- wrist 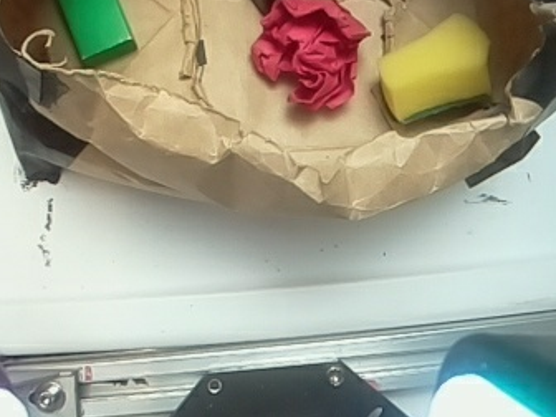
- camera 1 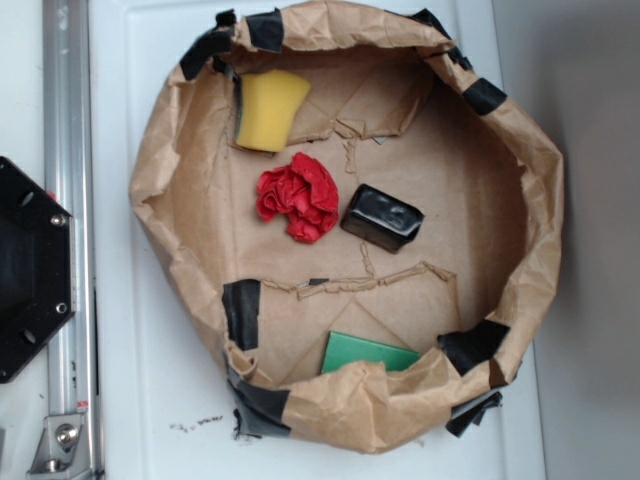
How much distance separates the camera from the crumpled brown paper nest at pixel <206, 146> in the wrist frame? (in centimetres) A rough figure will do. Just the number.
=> 19
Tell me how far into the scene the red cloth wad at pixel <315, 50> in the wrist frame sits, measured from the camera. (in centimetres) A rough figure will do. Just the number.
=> 28
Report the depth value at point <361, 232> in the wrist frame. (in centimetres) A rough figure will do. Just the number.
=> 31
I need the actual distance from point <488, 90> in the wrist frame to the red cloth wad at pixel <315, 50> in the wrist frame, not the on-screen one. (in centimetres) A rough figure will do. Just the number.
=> 9
